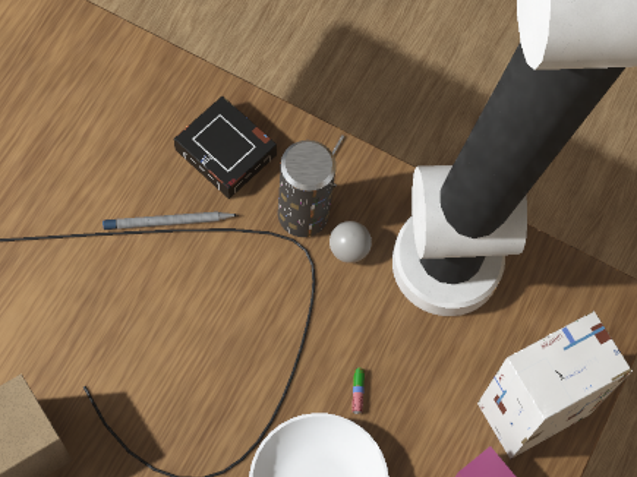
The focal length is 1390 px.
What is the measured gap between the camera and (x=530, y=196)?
2238 millimetres

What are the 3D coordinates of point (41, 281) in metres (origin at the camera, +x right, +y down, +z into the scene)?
(-0.277, 0.043, 1.407)

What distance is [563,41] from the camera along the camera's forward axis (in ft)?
2.500

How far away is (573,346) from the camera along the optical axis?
1.234 meters

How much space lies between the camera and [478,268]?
1.379 metres

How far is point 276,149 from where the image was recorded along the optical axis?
4.765ft

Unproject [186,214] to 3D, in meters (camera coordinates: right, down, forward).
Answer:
(-0.135, -0.025, 1.431)

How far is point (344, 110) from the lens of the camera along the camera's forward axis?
2.276 meters

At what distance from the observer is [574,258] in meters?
1.445

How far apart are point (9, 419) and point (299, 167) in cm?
35.0

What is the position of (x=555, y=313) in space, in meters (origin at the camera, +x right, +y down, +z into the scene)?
(0.244, 0.078, 1.422)

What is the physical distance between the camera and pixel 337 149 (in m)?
1.472

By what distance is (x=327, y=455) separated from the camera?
135.5 centimetres
